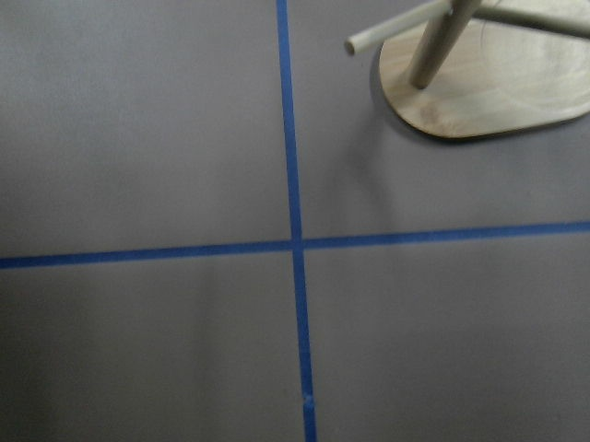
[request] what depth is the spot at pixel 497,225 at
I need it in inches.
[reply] about 14.0in
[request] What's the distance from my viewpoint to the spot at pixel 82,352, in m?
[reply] about 0.372m
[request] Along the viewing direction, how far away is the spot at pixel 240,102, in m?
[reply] about 0.377m
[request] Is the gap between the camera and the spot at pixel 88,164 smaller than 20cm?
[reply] no
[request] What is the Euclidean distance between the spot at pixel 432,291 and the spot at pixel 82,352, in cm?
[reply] about 30.4cm
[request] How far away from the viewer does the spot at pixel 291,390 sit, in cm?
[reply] about 35.8cm
